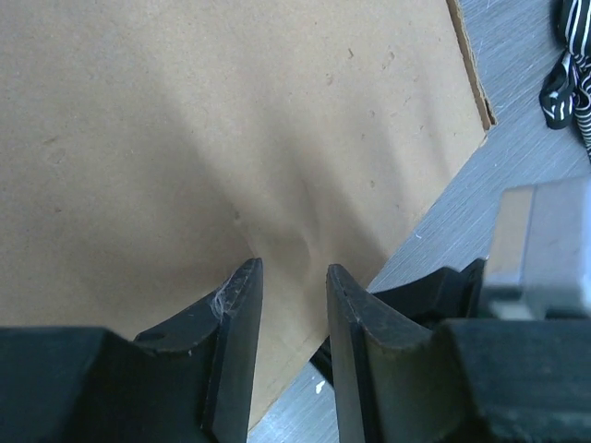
For point column 78, row 266 versus point column 312, row 317, the deeper object is point column 312, row 317.
From the look of it, point column 62, row 212 is 10.7 cm from the camera.
In this image, the depth of point column 507, row 257 is roughly 9.7 cm.
